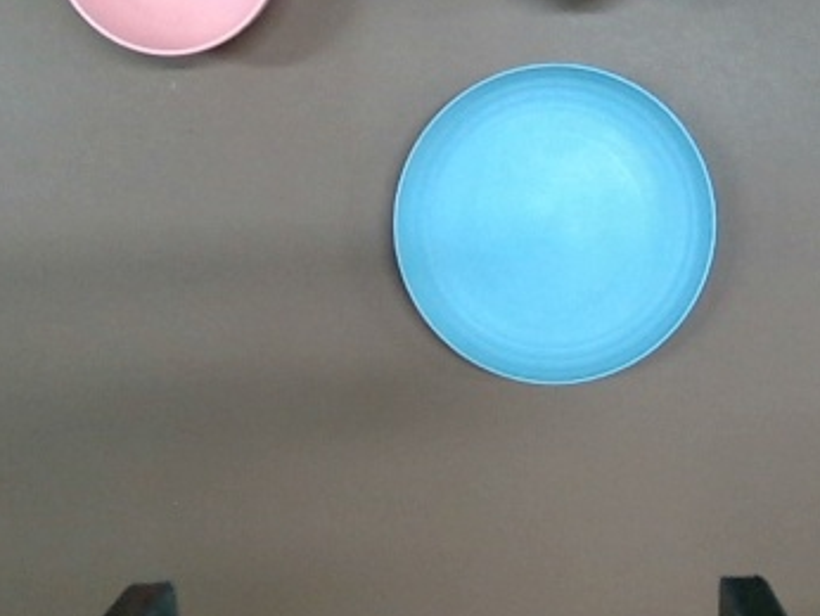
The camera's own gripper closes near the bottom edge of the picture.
From the fingertips, how far forward (along the gripper axis) is the blue plate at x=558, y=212?
A. 43.3 cm B. 21.1 cm
A
can u tell if the blue plate is left or right of gripper
A. left B. right
B
What up/down adjustment of the end effector, in its own frame, centers it on the blue plate?
A. up by 3.9 cm B. down by 3.9 cm
A
